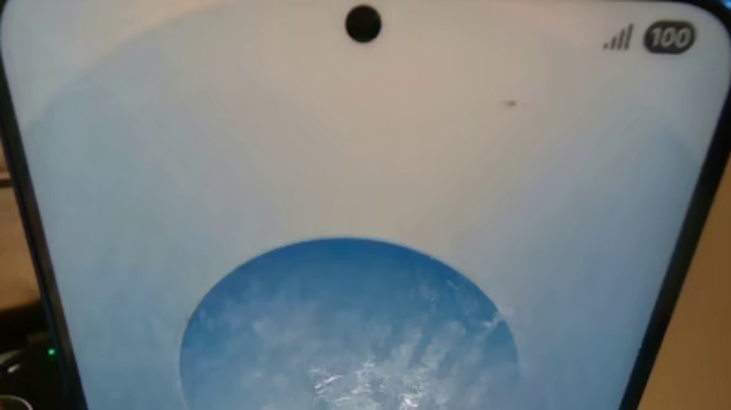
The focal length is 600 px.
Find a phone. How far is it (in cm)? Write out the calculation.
Position in the image: (367, 163)
Opposite edges: (39, 273), (684, 273)
Size in the image = 684 − 39 = 645 px
Actual size ≈ 7.5 cm
Depth = focal length × actual size / size in the image = 600 × 7.5 / 645 = 7.0 cm
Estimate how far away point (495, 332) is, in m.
0.072
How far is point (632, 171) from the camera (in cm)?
6.3
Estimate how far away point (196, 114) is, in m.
0.061
